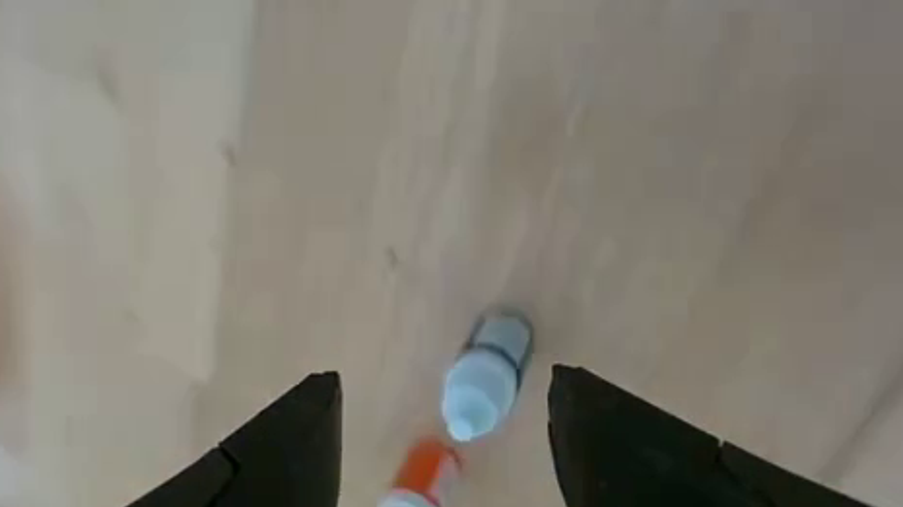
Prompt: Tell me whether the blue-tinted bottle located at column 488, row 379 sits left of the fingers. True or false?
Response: False.

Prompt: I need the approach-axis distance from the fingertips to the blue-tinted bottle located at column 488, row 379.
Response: 3.8 centimeters.

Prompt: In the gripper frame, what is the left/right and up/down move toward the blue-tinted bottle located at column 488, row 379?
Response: Right by 1.5 centimeters, down by 2.1 centimeters.

